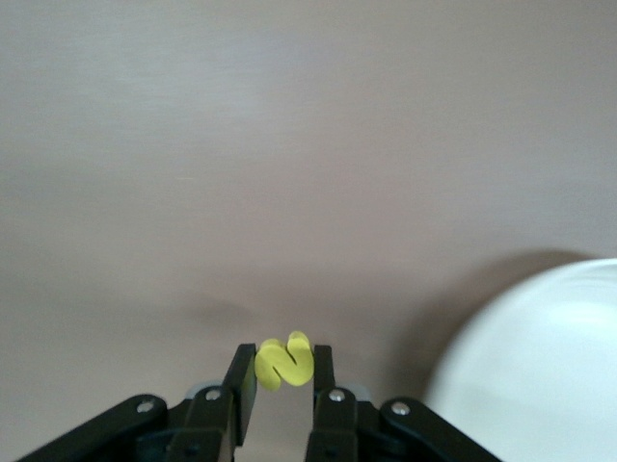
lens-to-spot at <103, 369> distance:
209 millimeters
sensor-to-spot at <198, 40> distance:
195 millimeters
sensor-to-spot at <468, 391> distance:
216 millimeters
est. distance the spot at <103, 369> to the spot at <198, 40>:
188 millimeters
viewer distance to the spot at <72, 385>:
208 millimeters
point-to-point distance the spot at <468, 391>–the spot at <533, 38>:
203 millimeters
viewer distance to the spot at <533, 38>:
205 millimeters
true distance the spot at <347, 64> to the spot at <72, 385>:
235 millimeters
